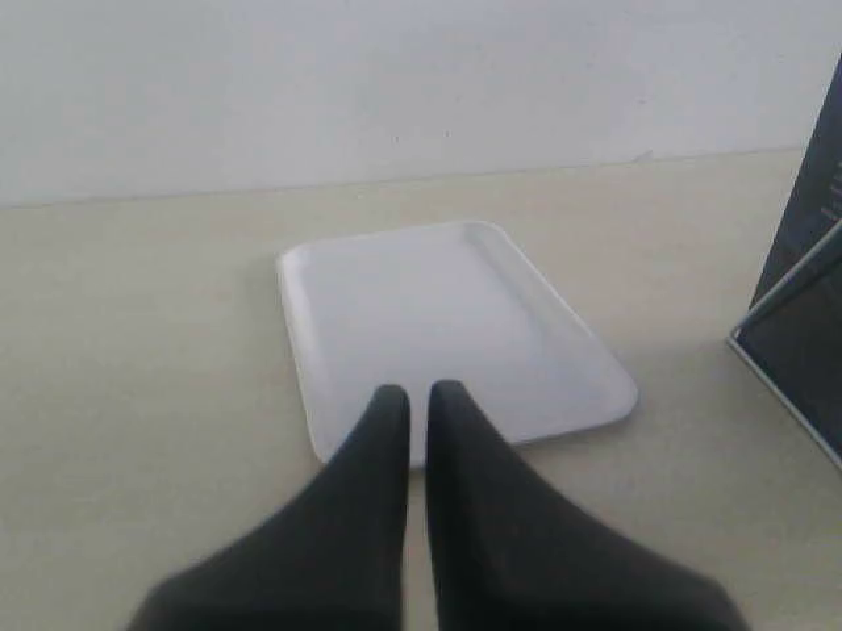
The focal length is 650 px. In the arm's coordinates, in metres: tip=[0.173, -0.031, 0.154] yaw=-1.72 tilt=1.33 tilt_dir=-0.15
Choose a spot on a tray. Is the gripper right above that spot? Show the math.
Tray: pixel (434, 291)
Where the gripper would land: below the image
Gap right in the image ≈ 0.012 m
Gap up in the image ≈ 0.331 m
Image right, in the arm's axes = (cos(yaw), sin(yaw)) = (cos(-1.72), sin(-1.72)) = (-0.149, -0.989)
Image up, in the arm's axes = (-sin(yaw), cos(yaw)) = (0.989, -0.149)
Move = gap right × image right + gap up × image up = 0.012 × (-0.149, -0.989) + 0.331 × (0.989, -0.149) = (0.326, -0.061) m
New position = tip + move = (0.173, -0.031) + (0.326, -0.061) = (0.499, -0.092) m
Length of the move = √(0.326² + (-0.061)²) = 0.332 m
Lined up (within 0.02 m)? 0.332 ≥ 0.02, so no
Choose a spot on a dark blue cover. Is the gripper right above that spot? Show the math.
Dark blue cover: pixel (786, 246)
Where the gripper would land: below the image
Gap right in the image ≈ 0.220 m
Gap up in the image ≈ 0.257 m
Image right, in the arm's axes = (cos(yaw), sin(yaw)) = (cos(-1.72), sin(-1.72)) = (-0.149, -0.989)
Image up, in the arm's axes = (-sin(yaw), cos(yaw)) = (0.989, -0.149)
Move = gap right × image right + gap up × image up = 0.220 × (-0.149, -0.989) + 0.257 × (0.989, -0.149) = (0.221, -0.256) m
New position = tip + move = (0.173, -0.031) + (0.221, -0.256) = (0.394, -0.287) m
Length of the move = √(0.221² + (-0.256)²) = 0.338 m
Lined up (within 0.02 m)? 0.338 ≥ 0.02, so no
